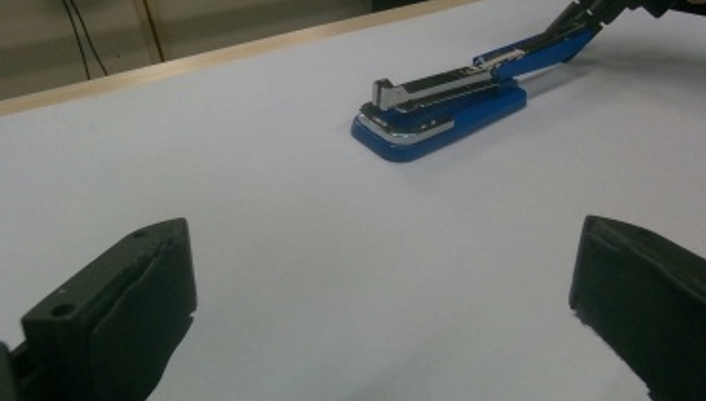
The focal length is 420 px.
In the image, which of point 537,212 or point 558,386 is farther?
point 537,212

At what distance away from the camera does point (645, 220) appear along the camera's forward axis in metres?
0.223

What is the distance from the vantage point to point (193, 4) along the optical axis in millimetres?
1349

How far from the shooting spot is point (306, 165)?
0.858 feet

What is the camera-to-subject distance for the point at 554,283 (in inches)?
7.52

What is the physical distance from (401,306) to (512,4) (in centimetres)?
47.6

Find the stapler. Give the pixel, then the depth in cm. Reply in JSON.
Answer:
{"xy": [441, 107], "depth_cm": 28.2}

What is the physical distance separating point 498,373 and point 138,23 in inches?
57.47

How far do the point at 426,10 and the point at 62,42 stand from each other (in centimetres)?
107.8

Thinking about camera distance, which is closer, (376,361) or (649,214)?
(376,361)

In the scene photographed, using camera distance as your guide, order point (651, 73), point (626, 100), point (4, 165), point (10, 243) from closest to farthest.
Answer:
point (10, 243) < point (4, 165) < point (626, 100) < point (651, 73)

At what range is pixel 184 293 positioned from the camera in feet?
0.278

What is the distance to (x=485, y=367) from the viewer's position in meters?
0.160

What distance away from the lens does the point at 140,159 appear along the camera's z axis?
0.267 m

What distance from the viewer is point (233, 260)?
0.201 m

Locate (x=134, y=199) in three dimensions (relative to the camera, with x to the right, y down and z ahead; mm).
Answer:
(-127, -1, 237)

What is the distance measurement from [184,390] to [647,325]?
0.486 ft

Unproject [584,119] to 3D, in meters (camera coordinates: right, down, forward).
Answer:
(0.167, -0.058, 0.304)
